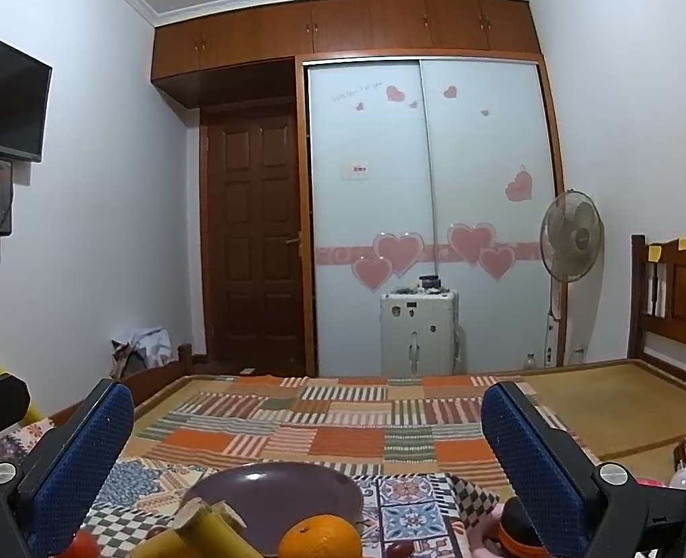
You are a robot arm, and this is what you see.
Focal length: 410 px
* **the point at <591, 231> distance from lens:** 172cm.
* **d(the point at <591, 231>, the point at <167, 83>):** 272cm.
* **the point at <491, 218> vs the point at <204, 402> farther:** The point at <491, 218>.
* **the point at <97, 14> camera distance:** 166cm.
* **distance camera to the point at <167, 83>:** 244cm.
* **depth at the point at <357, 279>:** 237cm.
